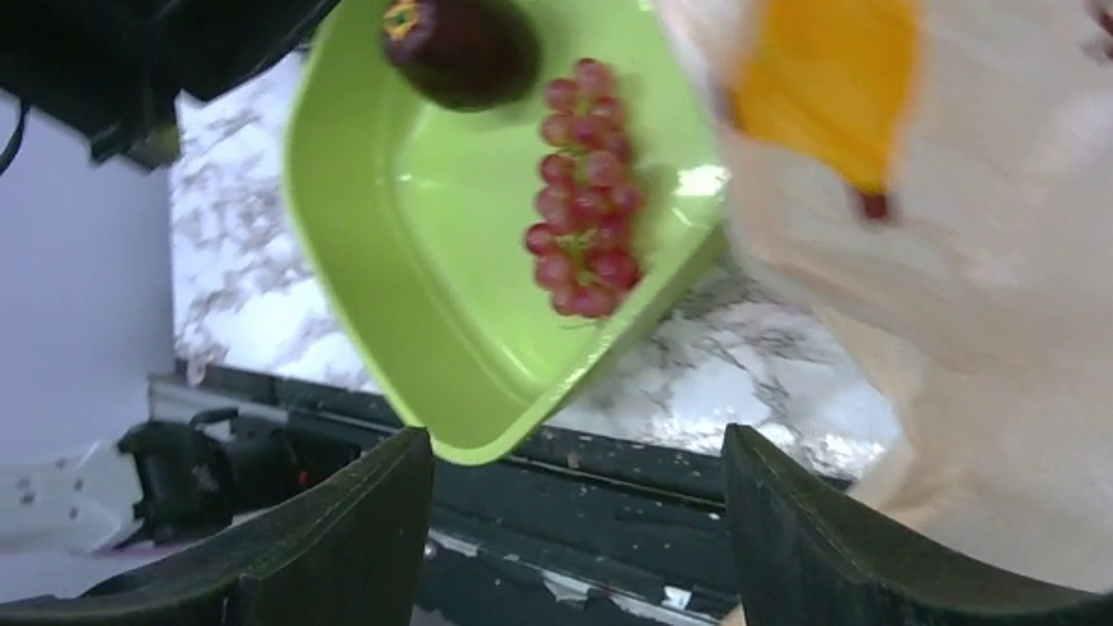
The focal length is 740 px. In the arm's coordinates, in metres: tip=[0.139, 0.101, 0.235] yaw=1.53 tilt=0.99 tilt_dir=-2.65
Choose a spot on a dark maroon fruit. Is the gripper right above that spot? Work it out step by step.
Dark maroon fruit: pixel (457, 40)
Spot straight below the gripper: (902, 352)
Error right in the image ≈ -0.211 m
Error up in the image ≈ 0.162 m
Image right, in the arm's axes = (cos(yaw), sin(yaw)) = (cos(1.53), sin(1.53)) = (0.041, 0.999)
Image up, in the arm's axes = (-sin(yaw), cos(yaw)) = (-0.999, 0.041)
Move = error right × image right + error up × image up = -0.211 × (0.041, 0.999) + 0.162 × (-0.999, 0.041) = (-0.170, -0.204) m
New position = tip + move = (0.139, 0.101) + (-0.170, -0.204) = (-0.031, -0.103) m
Distance to move = √((-0.170)² + (-0.204)²) = 0.266 m
Lined up (within 0.02 m)? 0.266 ≥ 0.02, so no
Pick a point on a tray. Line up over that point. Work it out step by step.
Tray: pixel (414, 260)
Spot straight below the gripper: (902, 352)
Error right in the image ≈ -0.316 m
Error up in the image ≈ 0.050 m
Image right, in the arm's axes = (cos(yaw), sin(yaw)) = (cos(1.53), sin(1.53)) = (0.041, 0.999)
Image up, in the arm's axes = (-sin(yaw), cos(yaw)) = (-0.999, 0.041)
Move = error right × image right + error up × image up = -0.316 × (0.041, 0.999) + 0.050 × (-0.999, 0.041) = (-0.063, -0.314) m
New position = tip + move = (0.139, 0.101) + (-0.063, -0.314) = (0.076, -0.213) m
Distance to move = √((-0.063)² + (-0.314)²) = 0.320 m
Lined up before the move (within 0.02 m)? 0.320 ≥ 0.02, so no
